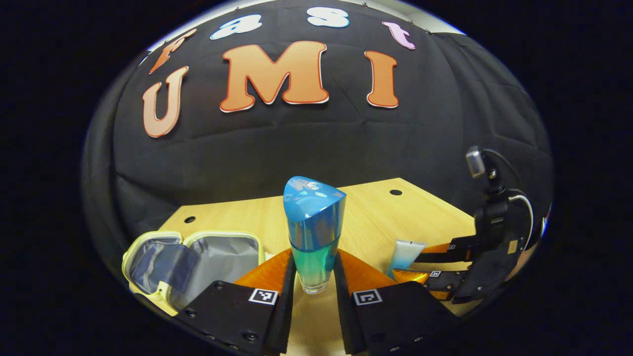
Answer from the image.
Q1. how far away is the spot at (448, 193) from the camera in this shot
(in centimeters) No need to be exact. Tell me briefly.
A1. It's roughly 83 centimeters from the lens.

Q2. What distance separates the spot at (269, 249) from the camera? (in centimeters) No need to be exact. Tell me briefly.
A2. Around 39 centimeters.

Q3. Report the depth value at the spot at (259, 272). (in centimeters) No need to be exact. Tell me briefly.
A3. The spot at (259, 272) sits about 9 centimeters away.

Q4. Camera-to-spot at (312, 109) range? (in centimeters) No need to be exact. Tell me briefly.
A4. Approximately 52 centimeters.

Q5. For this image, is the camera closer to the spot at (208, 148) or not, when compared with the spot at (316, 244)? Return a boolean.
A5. false

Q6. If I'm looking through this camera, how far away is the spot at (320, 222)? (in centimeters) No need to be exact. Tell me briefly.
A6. I'd estimate 8 centimeters.

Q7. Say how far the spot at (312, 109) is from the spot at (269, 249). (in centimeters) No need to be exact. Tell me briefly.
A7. Best guess: 54 centimeters.

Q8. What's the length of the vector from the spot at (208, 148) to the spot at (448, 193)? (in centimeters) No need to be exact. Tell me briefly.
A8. Looks like 142 centimeters.

